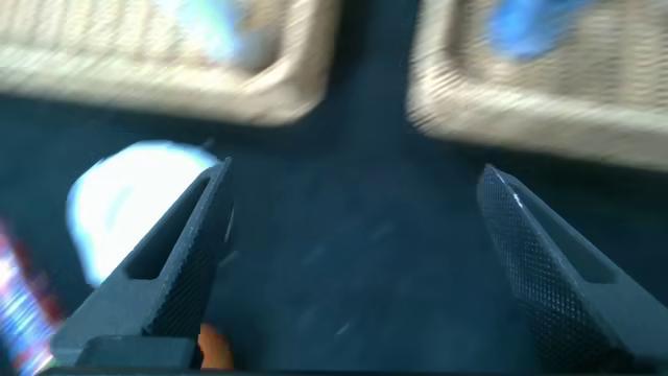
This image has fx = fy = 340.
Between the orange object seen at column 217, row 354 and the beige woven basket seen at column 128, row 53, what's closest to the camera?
the orange object
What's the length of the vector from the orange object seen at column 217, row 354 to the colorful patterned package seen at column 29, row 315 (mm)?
roughly 163 millimeters
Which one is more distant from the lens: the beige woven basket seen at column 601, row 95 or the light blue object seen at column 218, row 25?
the beige woven basket
